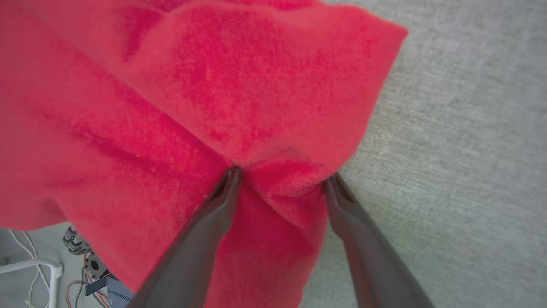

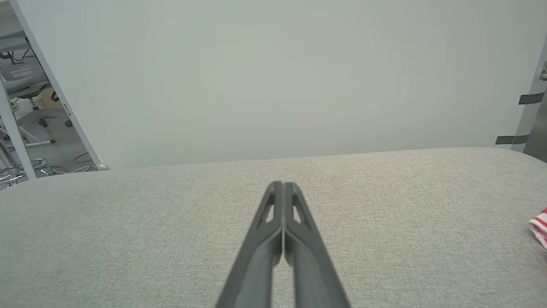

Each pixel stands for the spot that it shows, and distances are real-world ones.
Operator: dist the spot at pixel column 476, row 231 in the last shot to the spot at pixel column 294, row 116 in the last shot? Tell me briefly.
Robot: 0.451 meters or so.
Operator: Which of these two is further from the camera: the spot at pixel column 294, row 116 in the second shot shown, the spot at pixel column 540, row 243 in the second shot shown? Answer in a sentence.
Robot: The spot at pixel column 294, row 116 in the second shot shown is farther.
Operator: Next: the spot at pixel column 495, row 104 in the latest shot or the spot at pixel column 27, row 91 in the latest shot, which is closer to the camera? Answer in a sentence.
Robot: The spot at pixel column 495, row 104 in the latest shot is closer.
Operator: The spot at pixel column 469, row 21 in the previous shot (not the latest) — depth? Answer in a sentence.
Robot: The camera is 0.065 meters from the spot at pixel column 469, row 21 in the previous shot (not the latest).
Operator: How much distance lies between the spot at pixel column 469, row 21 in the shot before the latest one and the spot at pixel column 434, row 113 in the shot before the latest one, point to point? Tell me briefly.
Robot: Around 0.031 meters.
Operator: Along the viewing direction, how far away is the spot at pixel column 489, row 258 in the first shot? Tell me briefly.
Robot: Maybe 0.073 meters.
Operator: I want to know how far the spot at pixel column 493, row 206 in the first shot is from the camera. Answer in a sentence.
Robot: It's roughly 0.070 meters from the lens.
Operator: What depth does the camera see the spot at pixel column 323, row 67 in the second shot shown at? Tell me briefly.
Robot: About 0.575 meters.
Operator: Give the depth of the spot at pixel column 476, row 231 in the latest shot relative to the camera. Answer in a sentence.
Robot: The camera is 0.259 meters from the spot at pixel column 476, row 231 in the latest shot.
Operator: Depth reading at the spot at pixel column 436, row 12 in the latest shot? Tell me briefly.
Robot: 0.485 meters.
